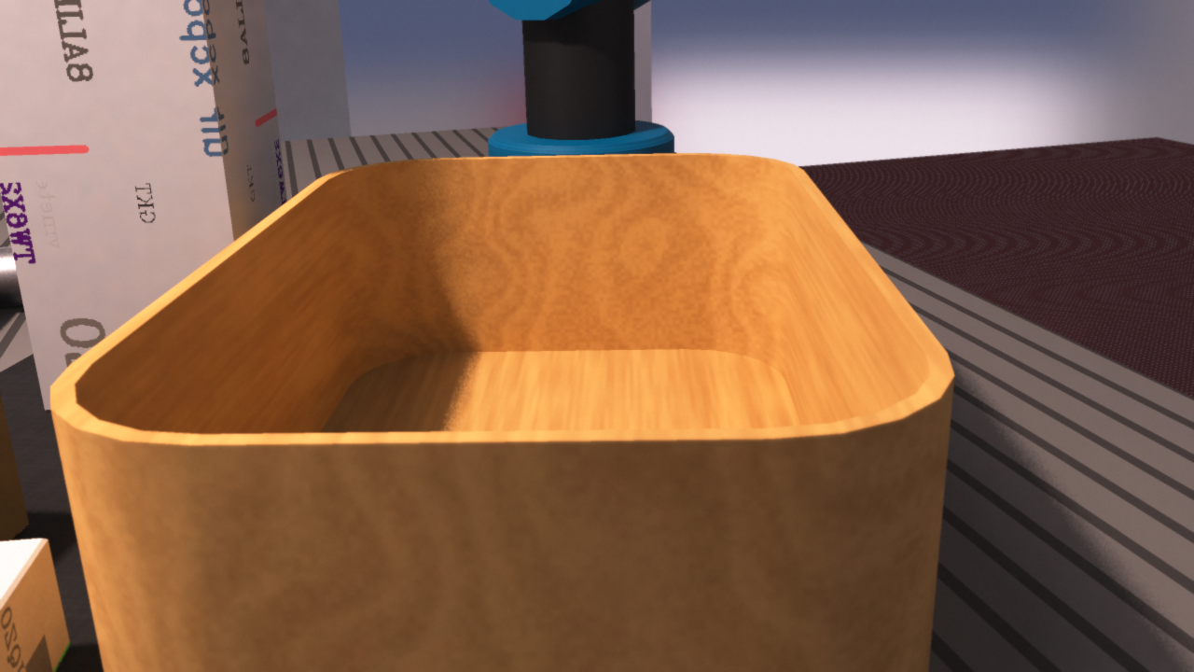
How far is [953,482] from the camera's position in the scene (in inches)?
12.29

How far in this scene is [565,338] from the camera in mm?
410

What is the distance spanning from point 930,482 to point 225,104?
264 millimetres

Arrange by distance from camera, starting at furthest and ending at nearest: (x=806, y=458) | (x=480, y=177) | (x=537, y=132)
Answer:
(x=537, y=132) → (x=480, y=177) → (x=806, y=458)

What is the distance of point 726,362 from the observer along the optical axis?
1.298ft

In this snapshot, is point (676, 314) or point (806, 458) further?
point (676, 314)

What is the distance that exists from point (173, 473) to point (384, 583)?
0.036 metres

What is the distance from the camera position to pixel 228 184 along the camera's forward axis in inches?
13.94

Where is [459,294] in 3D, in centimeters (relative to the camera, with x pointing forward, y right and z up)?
(40.5, -5.0, 1.5)

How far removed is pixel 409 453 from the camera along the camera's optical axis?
16.6cm

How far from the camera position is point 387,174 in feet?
1.264

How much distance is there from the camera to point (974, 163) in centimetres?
521.8

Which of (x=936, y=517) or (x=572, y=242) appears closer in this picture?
(x=936, y=517)

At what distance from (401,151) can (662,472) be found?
723 mm

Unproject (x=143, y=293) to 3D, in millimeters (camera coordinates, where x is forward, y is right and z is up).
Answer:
(363, -149, 14)

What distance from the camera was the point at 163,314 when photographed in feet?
0.761

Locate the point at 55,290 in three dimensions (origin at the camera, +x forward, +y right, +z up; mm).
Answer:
(361, -177, 15)

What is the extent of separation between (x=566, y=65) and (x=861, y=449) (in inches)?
20.57

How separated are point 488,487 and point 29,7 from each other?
256 mm

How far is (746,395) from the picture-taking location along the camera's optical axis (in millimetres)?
367

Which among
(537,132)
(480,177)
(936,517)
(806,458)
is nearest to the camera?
(806,458)

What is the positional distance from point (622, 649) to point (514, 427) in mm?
174
